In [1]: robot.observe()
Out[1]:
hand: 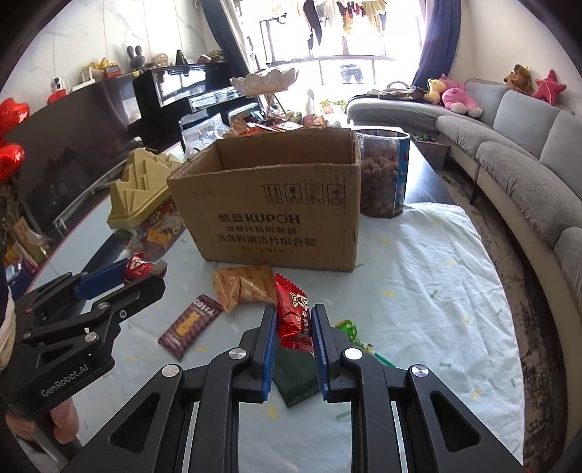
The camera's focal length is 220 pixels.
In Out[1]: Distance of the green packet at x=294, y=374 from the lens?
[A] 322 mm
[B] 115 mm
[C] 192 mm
[C]
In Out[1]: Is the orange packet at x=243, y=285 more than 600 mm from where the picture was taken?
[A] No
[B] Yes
[A]
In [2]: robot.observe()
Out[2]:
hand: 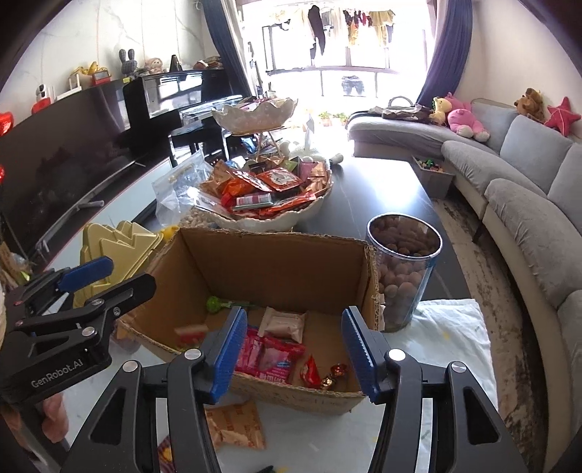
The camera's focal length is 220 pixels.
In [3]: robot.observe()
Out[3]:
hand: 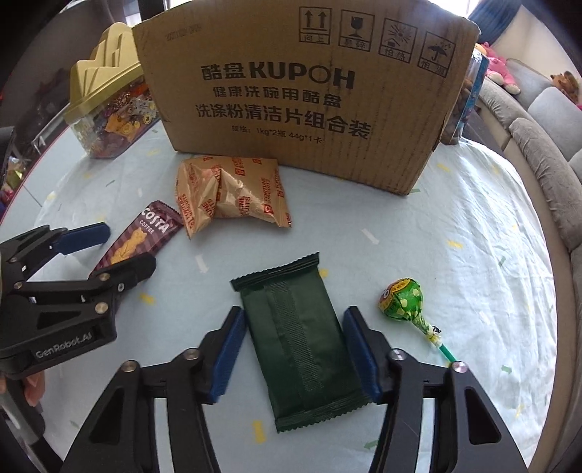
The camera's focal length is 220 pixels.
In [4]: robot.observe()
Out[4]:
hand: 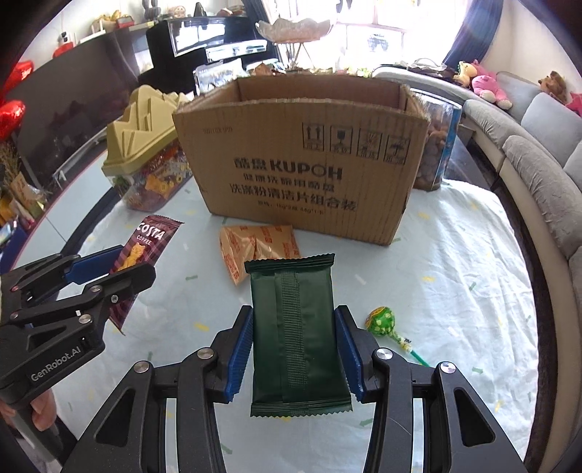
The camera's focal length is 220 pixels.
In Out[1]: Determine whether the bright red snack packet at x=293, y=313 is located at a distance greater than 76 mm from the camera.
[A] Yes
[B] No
[A]
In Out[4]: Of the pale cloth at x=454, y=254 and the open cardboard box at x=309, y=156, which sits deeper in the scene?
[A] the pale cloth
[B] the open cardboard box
[A]
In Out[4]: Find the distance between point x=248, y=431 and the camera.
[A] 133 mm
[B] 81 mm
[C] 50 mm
[A]
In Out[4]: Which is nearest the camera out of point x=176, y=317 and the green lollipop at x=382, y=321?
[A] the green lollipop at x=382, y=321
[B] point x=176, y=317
[A]
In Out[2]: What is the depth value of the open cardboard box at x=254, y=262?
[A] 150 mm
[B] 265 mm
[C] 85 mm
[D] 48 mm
[B]
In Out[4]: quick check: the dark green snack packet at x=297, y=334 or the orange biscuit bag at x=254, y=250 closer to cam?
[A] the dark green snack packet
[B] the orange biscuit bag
[A]
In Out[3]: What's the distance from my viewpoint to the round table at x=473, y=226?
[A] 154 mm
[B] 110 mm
[A]
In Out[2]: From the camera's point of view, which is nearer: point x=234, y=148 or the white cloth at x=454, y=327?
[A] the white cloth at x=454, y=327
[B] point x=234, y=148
[A]
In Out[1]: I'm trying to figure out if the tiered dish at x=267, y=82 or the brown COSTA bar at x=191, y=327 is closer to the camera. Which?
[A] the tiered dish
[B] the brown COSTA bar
[B]
